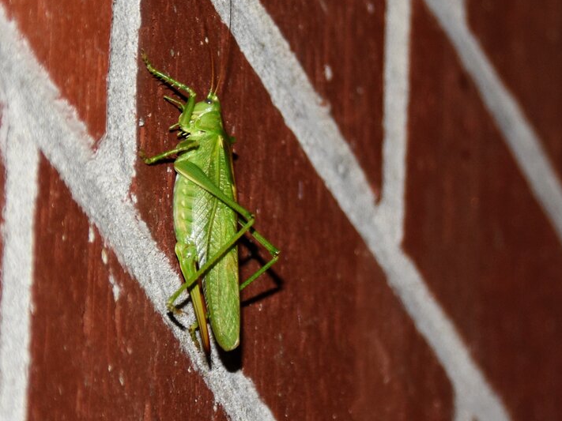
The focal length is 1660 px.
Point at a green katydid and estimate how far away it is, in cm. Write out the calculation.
Location: (209, 216)
Edges: (186, 84), (225, 349)
Span in pixels = √((225 − 186)² + (349 − 84)²) = 268 px
Real span ≈ 5.4 cm
Depth = focal length × real span / span in pixels = 1660 × 5.4 / 268 = 33.4 cm
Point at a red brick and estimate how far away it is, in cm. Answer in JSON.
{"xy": [311, 306], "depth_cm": 36.0}
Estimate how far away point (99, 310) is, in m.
0.287
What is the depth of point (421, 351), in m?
0.404
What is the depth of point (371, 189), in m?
0.383
